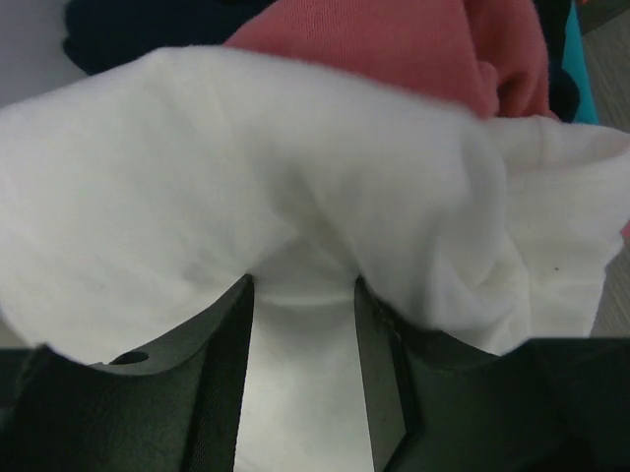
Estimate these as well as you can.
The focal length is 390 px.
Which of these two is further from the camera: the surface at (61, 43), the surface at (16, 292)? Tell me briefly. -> The surface at (61, 43) is the farther one.
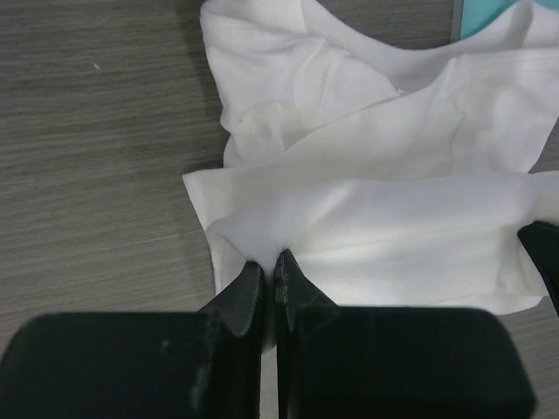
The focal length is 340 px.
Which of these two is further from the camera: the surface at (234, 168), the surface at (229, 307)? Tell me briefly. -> The surface at (234, 168) is the farther one.
